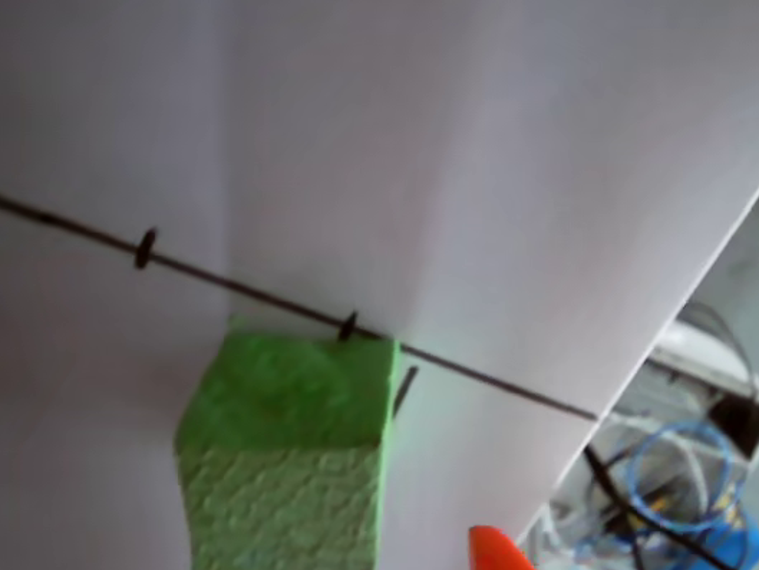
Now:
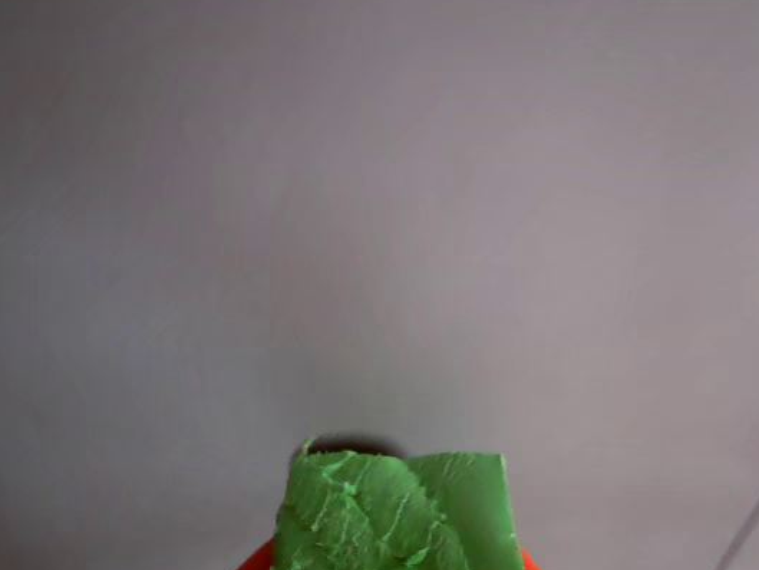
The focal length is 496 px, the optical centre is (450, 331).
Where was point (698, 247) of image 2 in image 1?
out of view
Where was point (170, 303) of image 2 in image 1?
out of view
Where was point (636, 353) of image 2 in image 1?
out of view
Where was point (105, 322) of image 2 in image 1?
out of view
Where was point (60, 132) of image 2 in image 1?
out of view
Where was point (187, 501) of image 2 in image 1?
out of view
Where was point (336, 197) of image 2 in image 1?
out of view
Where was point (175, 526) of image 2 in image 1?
out of view
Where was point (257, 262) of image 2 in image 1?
out of view
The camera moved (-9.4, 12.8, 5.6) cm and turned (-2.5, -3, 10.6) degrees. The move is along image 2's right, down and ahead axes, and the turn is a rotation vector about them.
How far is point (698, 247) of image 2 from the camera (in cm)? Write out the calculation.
Match in image 1: out of view, so can't triangulate
Estimated depth: about 10.1 cm
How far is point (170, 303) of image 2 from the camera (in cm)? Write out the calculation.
Match in image 1: out of view, so can't triangulate
Estimated depth: about 10.1 cm
